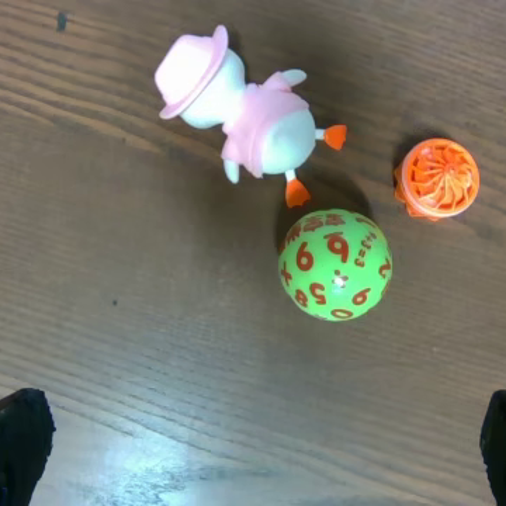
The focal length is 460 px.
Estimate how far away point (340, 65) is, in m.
0.328
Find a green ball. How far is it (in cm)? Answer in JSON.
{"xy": [335, 262], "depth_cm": 24.3}
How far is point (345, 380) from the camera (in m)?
0.300
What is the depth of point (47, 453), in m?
0.098
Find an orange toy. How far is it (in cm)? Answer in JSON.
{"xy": [439, 177], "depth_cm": 29.4}
